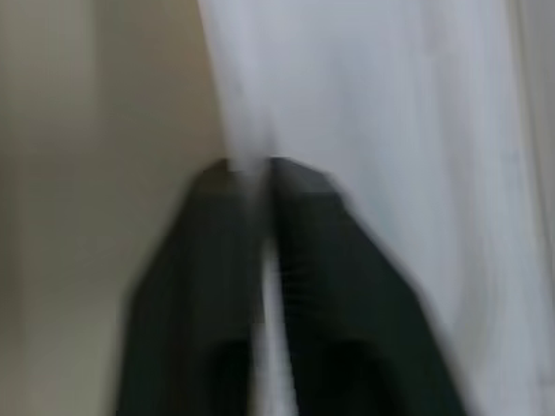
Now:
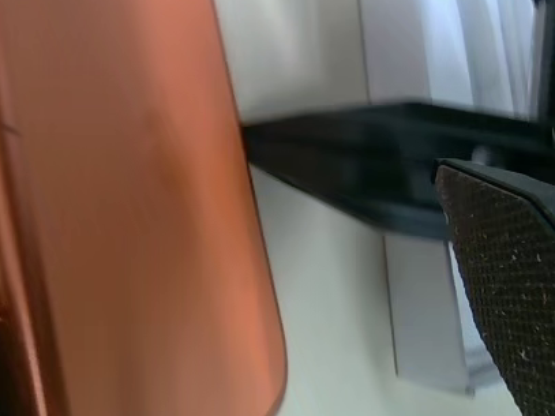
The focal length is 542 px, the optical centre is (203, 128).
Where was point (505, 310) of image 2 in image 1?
on the gripper
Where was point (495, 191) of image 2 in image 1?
on the gripper
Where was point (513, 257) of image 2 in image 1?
out of view
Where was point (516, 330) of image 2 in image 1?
on the gripper
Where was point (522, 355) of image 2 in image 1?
on the gripper
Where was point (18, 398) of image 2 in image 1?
out of view
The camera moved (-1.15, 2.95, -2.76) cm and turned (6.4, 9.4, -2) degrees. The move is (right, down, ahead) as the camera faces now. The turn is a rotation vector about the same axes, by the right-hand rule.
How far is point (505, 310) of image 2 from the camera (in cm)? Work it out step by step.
Match in image 1: it moves with the camera, so can't triangulate
Depth by eye ≈ 7.8 cm
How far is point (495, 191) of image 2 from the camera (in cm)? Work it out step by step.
Match in image 1: it moves with the camera, so can't triangulate
Depth by eye ≈ 8.0 cm
